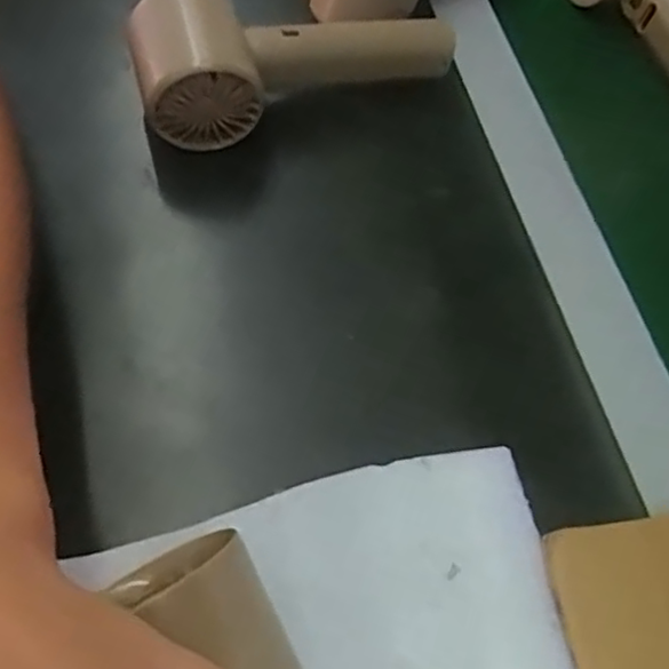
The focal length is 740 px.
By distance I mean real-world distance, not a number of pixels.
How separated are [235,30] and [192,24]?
0.021 meters

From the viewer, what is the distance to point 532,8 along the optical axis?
0.467 metres

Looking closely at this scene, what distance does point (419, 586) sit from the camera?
0.858ft

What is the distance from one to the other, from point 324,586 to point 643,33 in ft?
1.190

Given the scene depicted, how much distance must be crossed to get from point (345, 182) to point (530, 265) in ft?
0.323

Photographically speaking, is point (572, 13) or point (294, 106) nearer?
point (294, 106)

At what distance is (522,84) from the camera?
405 mm

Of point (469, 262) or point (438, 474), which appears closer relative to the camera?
point (438, 474)

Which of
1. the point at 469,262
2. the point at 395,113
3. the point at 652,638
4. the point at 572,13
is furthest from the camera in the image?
the point at 572,13

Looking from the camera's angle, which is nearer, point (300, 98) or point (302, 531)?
point (302, 531)

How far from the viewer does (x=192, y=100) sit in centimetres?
32.8

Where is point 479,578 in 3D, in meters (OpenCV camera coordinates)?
(0.051, 0.085, 0.263)

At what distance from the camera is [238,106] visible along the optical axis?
0.339 metres

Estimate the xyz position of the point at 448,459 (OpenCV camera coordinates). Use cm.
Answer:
(4.3, 4.7, 28.1)

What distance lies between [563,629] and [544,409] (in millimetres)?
99

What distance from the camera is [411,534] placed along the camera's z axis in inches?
10.61

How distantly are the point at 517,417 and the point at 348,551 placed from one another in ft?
0.359

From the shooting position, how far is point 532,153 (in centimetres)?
39.6

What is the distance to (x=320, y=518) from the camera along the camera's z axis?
26.9 cm

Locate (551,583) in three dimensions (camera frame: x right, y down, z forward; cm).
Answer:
(7.6, 8.7, 26.2)

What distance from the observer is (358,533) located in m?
0.268

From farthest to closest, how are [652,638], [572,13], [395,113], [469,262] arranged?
[572,13]
[395,113]
[469,262]
[652,638]

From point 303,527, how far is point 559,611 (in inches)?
3.65
